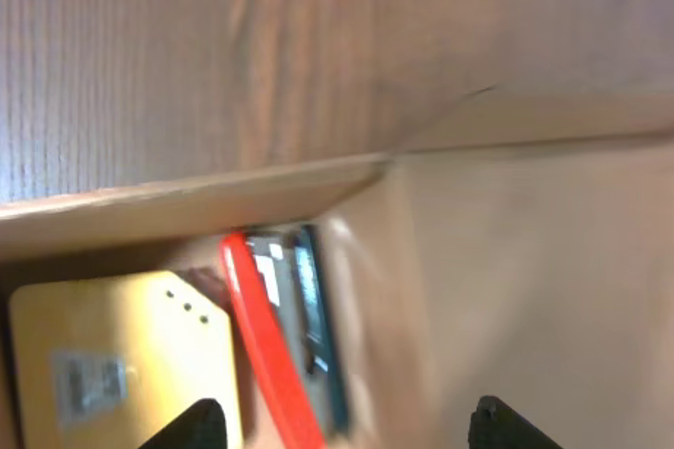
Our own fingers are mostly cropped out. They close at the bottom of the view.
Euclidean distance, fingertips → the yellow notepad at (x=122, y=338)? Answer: The gap is 13 cm.
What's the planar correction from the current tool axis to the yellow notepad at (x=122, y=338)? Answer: Go 9 cm to the left and 3 cm down.
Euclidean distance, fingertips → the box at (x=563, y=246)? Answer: The gap is 21 cm.
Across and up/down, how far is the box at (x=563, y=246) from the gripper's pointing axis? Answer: The in-plane displacement from the gripper axis to the box at (x=563, y=246) amounts to 12 cm to the right and 3 cm down.
